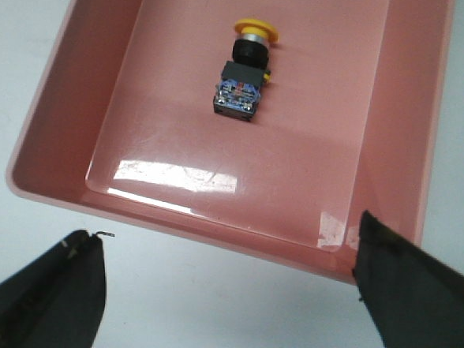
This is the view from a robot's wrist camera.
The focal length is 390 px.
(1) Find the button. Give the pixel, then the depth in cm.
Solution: (244, 71), 31 centimeters
